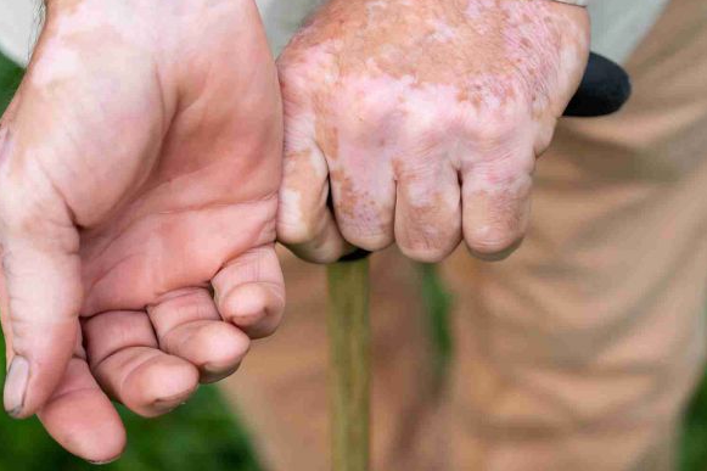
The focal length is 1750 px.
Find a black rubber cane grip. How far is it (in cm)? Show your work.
Pixel: (599, 89)
Edge pixels: (577, 116), (619, 65)
Apparent size = sqrt((619 - 577)**2 + (116 - 65)**2) = 66 px
Real size ~ 2.4 cm
Depth = focal length * real size / apparent size = 1750 * 2.4 / 66 = 63.6 cm
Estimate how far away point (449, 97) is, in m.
0.601
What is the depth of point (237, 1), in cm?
59.0
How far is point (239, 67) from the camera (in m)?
0.587
